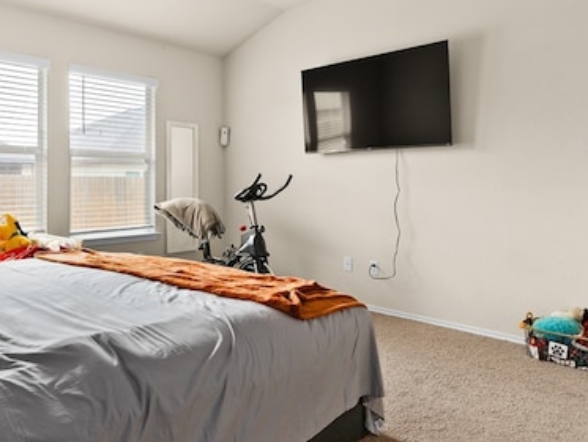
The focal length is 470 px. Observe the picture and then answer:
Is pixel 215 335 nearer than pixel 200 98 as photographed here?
Yes

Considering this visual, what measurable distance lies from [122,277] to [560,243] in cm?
281

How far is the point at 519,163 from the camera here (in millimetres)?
3483

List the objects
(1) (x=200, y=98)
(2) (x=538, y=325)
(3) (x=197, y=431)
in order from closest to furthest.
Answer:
(3) (x=197, y=431)
(2) (x=538, y=325)
(1) (x=200, y=98)

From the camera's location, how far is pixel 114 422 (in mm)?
1123

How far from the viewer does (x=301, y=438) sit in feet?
5.86

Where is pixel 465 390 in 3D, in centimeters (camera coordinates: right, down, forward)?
(88, 89, 273)

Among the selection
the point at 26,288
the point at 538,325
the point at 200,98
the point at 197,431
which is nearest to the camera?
the point at 197,431

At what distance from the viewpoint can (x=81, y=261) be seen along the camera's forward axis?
2576 millimetres

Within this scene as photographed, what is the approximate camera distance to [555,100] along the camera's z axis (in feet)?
10.9

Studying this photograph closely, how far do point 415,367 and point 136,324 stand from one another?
2027mm

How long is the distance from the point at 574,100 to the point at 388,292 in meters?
1.91

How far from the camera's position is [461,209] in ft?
12.3

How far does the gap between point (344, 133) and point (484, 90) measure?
1.11 m

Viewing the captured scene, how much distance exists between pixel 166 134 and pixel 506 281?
3237 mm

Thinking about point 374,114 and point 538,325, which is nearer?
point 538,325

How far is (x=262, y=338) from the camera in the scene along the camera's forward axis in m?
1.63

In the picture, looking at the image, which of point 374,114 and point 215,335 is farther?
point 374,114

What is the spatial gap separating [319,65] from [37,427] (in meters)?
3.95

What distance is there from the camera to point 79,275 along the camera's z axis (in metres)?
2.21

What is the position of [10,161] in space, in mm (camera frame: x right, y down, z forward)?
(-2312, -478, 3503)

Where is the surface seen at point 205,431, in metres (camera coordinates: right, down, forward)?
(-0.26, 0.61, 1.39)

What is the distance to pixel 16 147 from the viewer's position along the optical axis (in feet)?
11.5
